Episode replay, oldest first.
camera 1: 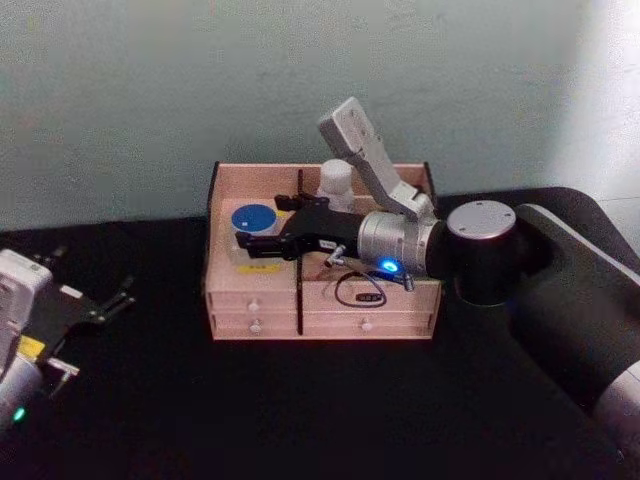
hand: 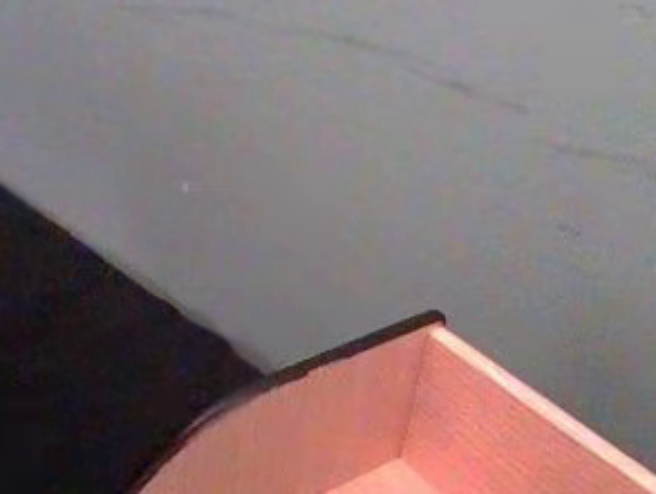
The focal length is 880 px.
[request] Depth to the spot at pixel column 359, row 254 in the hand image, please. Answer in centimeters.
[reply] Roughly 39.4 cm.
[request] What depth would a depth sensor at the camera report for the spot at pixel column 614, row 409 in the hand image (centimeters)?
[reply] Roughly 32.9 cm.
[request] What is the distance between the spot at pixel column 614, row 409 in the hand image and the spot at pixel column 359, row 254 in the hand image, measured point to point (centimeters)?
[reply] Roughly 12.2 cm.
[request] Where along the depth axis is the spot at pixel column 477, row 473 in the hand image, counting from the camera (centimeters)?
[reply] Roughly 27.2 cm.
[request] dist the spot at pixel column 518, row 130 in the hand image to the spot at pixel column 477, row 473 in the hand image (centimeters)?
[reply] Roughly 11.9 cm.
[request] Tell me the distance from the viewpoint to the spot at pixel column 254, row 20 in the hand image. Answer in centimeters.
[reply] Roughly 39.1 cm.
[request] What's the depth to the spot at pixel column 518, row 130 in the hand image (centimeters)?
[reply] Roughly 32.1 cm.
